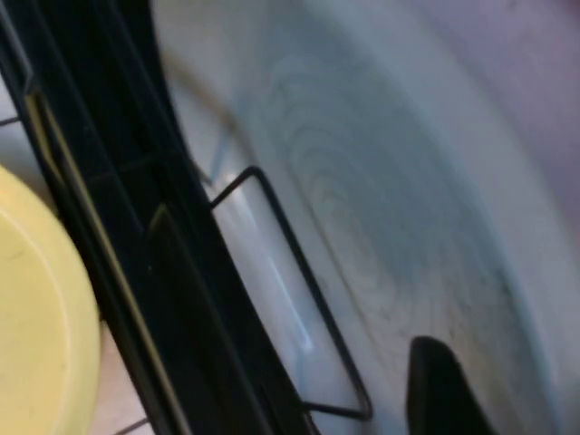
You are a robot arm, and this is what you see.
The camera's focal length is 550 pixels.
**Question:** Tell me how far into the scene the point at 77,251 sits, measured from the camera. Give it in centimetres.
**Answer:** 26.0 centimetres

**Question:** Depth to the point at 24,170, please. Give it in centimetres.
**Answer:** 27.9 centimetres

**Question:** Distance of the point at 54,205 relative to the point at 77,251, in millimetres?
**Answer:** 33 millimetres

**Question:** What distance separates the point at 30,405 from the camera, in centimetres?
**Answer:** 24.7 centimetres

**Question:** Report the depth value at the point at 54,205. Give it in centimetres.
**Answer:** 27.7 centimetres

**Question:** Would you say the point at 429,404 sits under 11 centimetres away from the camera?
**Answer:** yes

